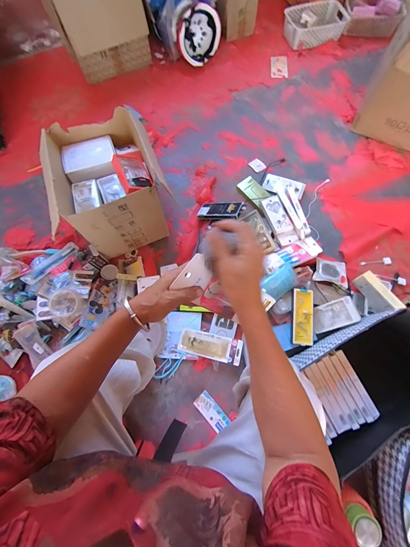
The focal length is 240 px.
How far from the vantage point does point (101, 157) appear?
32.79 inches

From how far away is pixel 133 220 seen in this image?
30.50 inches

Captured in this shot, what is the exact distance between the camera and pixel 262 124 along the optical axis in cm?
112.4

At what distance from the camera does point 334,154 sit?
1047 millimetres

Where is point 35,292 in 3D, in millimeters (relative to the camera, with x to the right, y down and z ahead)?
(-560, 62, 794)

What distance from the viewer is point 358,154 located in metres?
1.045

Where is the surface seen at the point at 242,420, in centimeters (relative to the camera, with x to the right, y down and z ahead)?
(5.8, 22.8, 37.4)

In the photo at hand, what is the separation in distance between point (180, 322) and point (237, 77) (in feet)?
4.203

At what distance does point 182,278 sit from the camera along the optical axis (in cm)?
35.7

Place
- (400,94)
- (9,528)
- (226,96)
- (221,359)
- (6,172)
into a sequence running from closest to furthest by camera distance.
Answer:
(9,528) → (221,359) → (400,94) → (6,172) → (226,96)

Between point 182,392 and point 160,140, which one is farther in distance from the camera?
point 160,140

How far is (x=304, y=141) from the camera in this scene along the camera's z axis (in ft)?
3.563

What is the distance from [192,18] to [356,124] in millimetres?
963

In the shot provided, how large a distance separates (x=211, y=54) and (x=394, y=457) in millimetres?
1794

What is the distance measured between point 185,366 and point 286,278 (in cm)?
44.1

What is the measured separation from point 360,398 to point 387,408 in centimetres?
10.8

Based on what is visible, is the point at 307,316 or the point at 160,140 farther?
the point at 160,140

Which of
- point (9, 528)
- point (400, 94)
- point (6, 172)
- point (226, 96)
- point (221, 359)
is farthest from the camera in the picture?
point (226, 96)

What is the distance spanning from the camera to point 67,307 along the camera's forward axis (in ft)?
2.447

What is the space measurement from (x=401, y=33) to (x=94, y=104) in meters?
1.345

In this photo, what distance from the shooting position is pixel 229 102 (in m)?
1.180

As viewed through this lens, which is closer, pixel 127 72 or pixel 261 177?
pixel 261 177

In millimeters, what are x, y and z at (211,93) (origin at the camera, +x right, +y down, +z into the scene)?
(32, -893, 1195)
